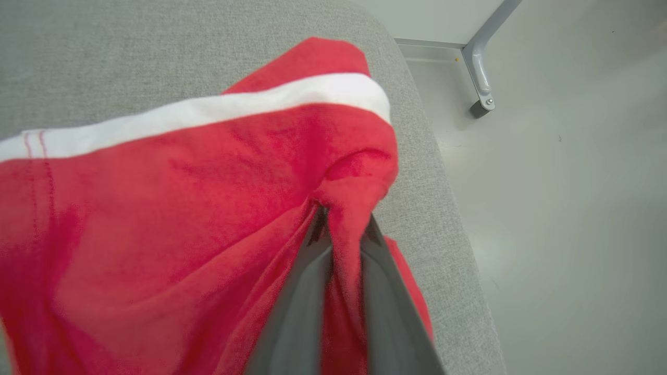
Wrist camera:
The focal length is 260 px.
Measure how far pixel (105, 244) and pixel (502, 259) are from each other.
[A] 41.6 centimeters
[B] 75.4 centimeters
[B]
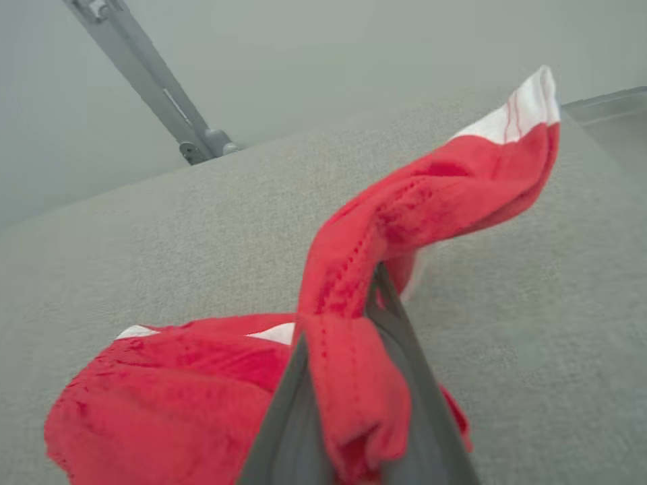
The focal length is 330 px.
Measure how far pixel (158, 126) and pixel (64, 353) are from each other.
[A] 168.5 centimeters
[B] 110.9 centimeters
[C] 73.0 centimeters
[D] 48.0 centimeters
[D]
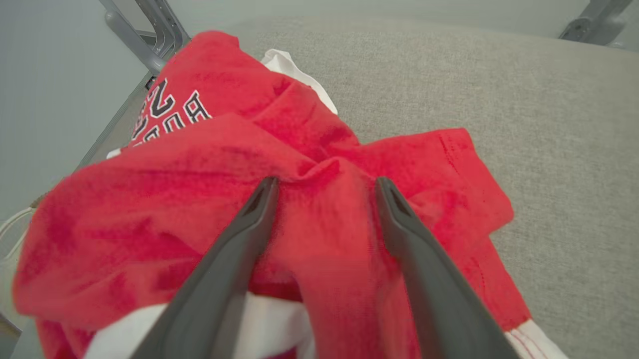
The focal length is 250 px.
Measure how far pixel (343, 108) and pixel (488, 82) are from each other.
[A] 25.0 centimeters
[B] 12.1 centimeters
[B]
